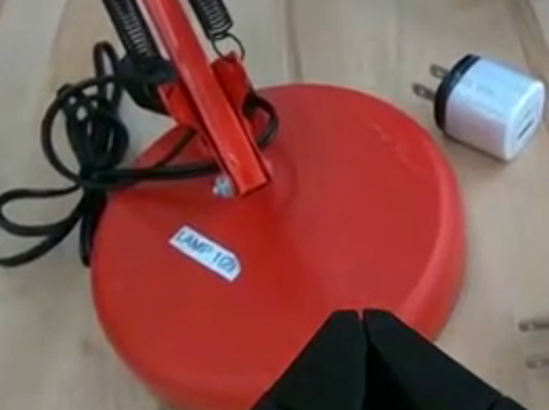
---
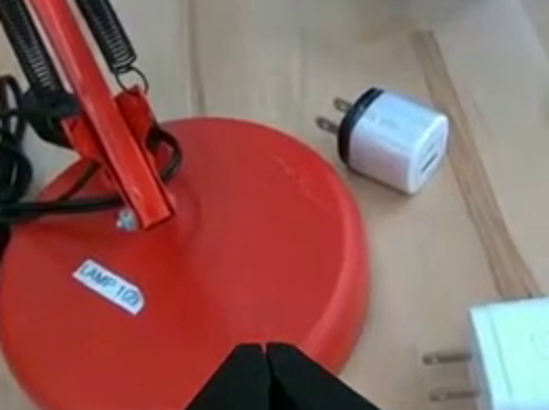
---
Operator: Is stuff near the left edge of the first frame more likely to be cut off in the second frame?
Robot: yes
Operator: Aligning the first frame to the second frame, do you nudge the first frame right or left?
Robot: left
